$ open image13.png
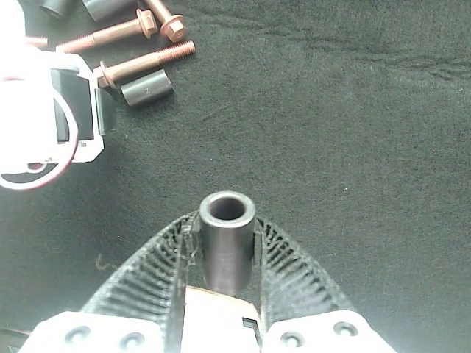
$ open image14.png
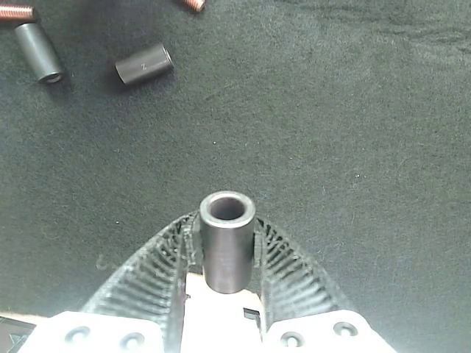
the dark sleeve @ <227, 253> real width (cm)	1.9
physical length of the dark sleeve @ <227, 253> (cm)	4.1
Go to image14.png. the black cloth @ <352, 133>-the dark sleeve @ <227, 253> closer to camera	dark sleeve
